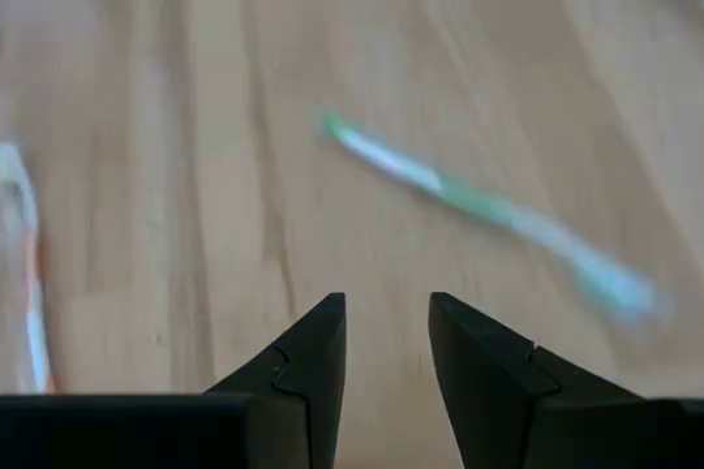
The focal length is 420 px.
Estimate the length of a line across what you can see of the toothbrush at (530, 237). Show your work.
Actual span ≈ 19.4 cm
Edge pixels: (328, 113), (656, 314)
Span in the image = √((656 - 328)² + (314 - 113)²) = 385 px
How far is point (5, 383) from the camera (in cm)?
23.5
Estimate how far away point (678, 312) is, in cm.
18.4
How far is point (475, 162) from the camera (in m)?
0.22
